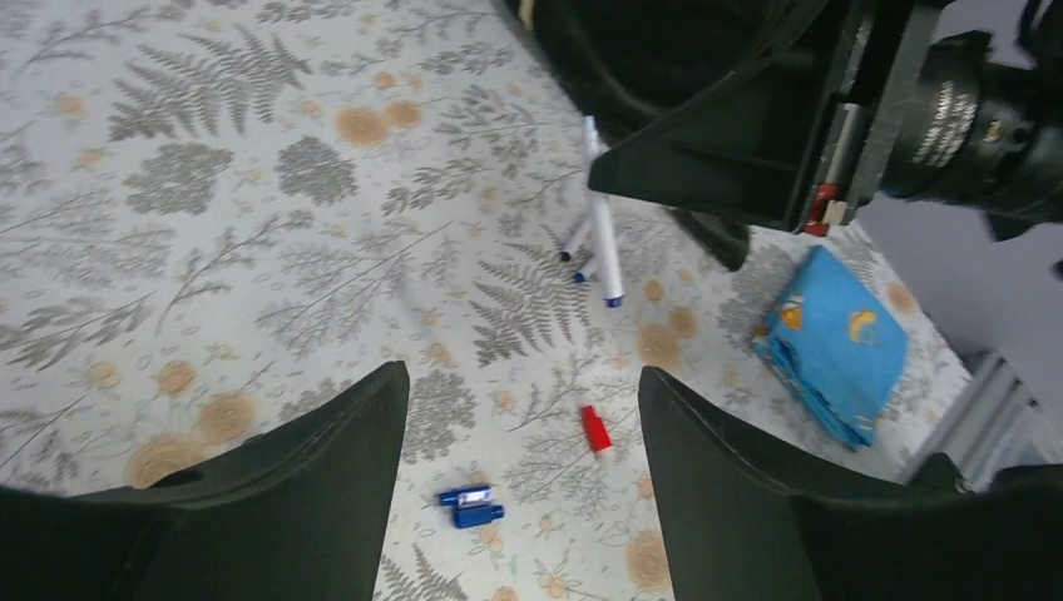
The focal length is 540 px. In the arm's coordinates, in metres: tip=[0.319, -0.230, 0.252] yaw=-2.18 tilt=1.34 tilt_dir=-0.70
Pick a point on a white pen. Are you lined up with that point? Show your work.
White pen: at (599, 200)
Going straight down, the gripper lands at: (392, 484)
Error right in the picture ≈ 0.046 m
Error up in the picture ≈ 0.094 m
Picture right, in the arm's axes = (cos(yaw), sin(yaw)) = (cos(-2.18), sin(-2.18)) = (-0.572, -0.820)
Picture up, in the arm's axes = (-sin(yaw), cos(yaw)) = (0.820, -0.572)
Move = error right · picture right + error up · picture up = 0.046 · (-0.572, -0.820) + 0.094 · (0.820, -0.572) = (0.051, -0.091) m
Target = tip + move = (0.319, -0.230) + (0.051, -0.091) = (0.370, -0.321) m
Distance to move = √(0.051² + (-0.091)²) = 0.104 m
Lined up (within 0.02 m)? 0.104 ≥ 0.02, so no
